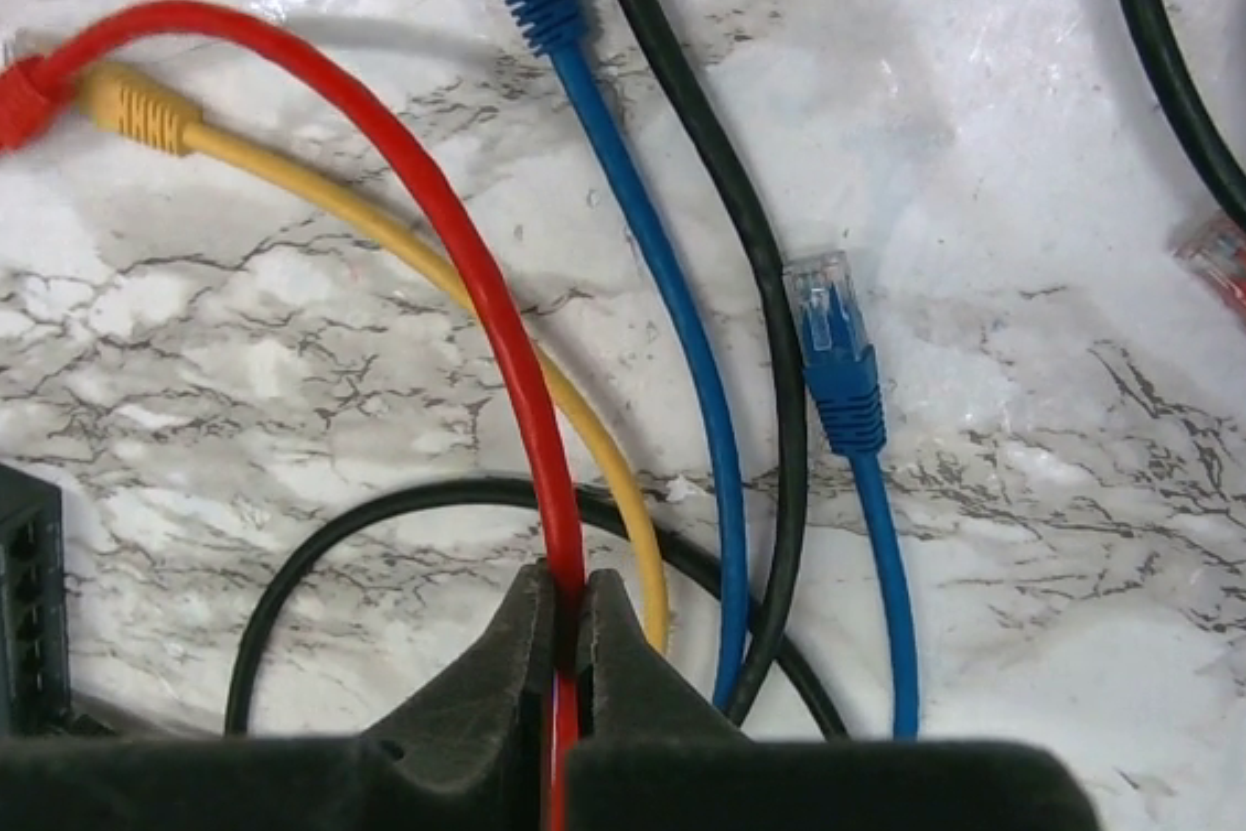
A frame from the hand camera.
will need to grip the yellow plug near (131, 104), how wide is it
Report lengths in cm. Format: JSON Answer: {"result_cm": 1.4}
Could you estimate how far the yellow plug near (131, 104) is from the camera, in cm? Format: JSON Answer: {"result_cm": 19.3}
